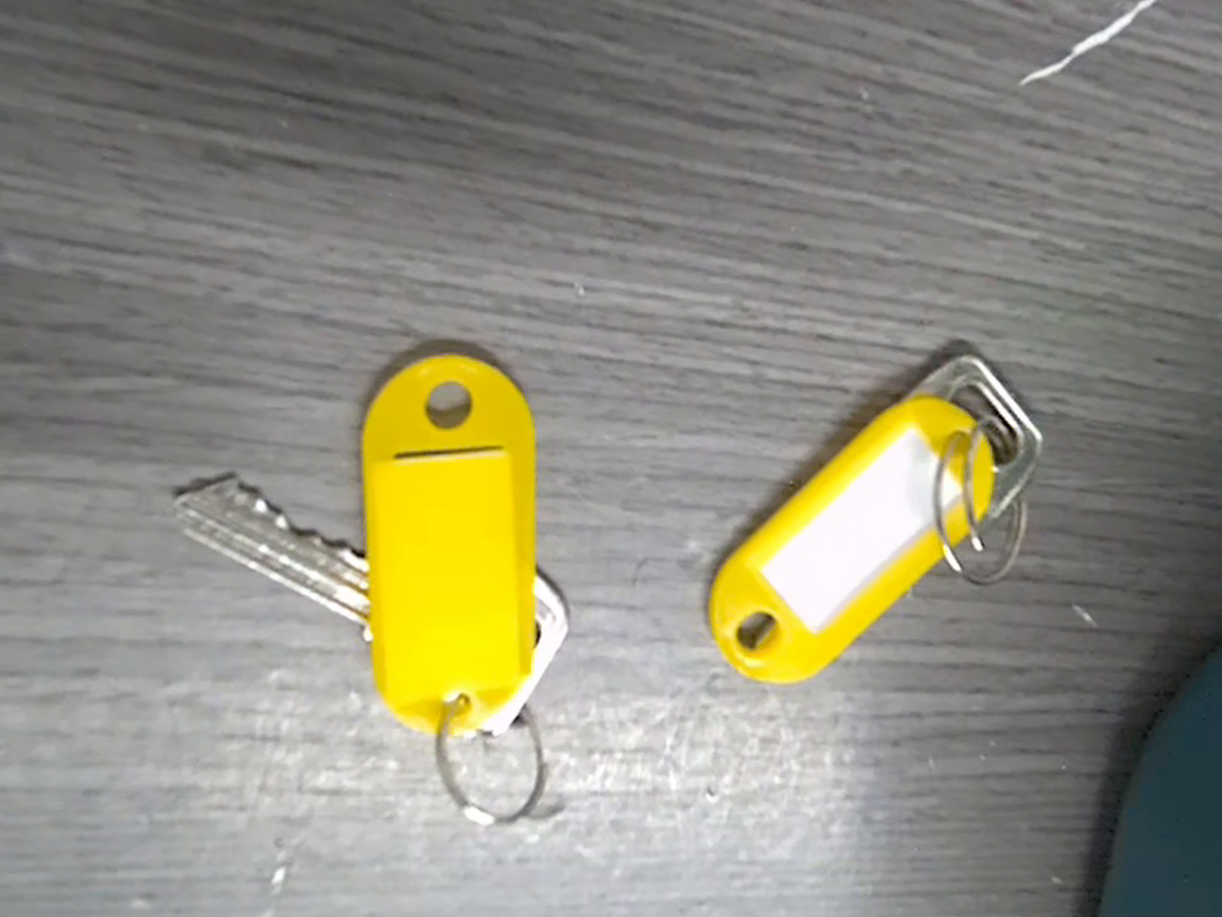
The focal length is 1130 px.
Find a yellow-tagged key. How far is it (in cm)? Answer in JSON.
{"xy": [899, 503], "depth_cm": 16.4}
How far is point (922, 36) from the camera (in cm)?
15.1
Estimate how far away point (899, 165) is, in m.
0.15
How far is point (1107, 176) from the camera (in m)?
0.17
